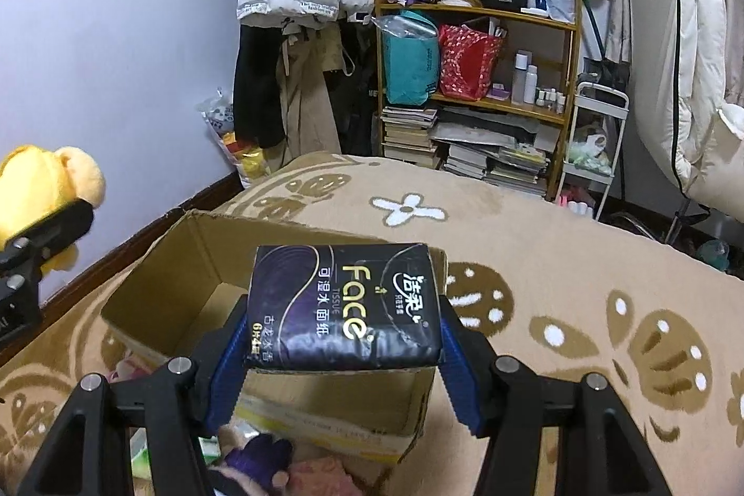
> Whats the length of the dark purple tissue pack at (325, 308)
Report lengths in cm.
6.0 cm
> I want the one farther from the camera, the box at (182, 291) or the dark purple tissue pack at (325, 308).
The box
